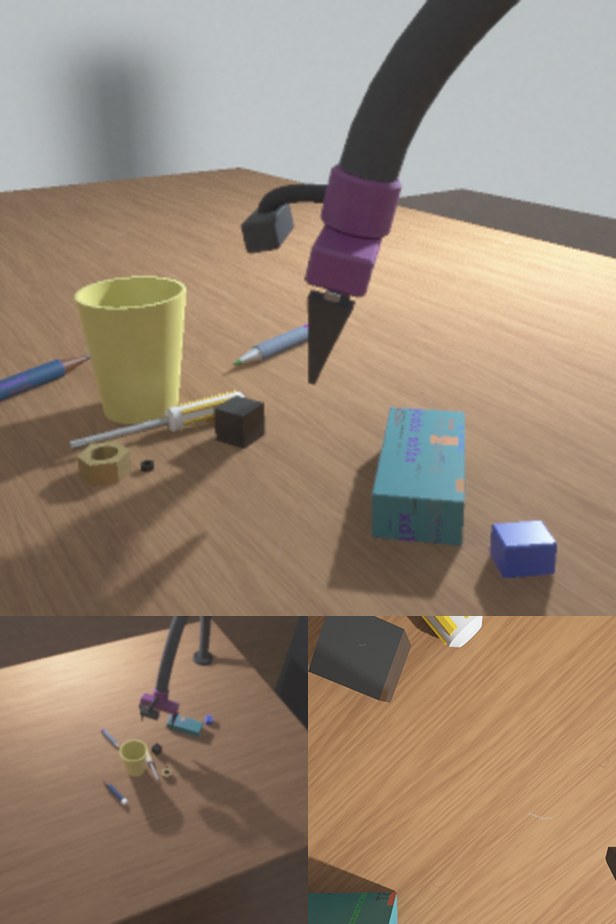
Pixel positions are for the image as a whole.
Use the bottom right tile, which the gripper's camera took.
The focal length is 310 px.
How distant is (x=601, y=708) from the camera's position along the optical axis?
0.152 metres

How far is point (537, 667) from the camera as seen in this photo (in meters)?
0.146

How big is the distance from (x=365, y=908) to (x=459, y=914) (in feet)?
0.169

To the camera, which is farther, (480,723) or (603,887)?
(603,887)

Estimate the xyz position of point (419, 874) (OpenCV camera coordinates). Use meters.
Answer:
(-0.023, 0.055, 0.161)

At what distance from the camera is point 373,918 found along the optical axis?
0.141m

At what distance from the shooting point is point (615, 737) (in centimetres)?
15.5

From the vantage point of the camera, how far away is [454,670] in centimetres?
14.4

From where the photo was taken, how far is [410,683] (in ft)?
0.471

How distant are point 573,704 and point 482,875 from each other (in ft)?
0.327

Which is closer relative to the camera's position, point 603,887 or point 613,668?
point 613,668

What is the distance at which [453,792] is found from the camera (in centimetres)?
15.5

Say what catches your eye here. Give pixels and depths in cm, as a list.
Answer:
- cube [362, 654]: 11.4 cm

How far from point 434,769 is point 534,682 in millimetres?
64

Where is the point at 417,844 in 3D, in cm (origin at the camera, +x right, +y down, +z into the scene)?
(-2.3, 3.9, 15.8)

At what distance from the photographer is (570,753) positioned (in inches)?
6.10

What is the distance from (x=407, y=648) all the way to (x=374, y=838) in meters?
0.094
